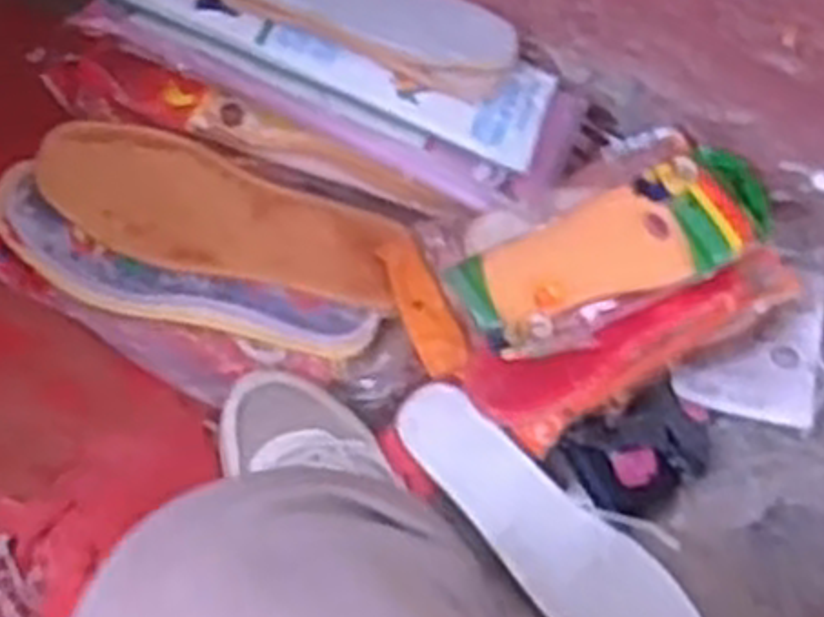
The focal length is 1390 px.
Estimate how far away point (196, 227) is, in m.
0.866
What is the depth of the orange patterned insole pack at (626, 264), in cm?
85.3
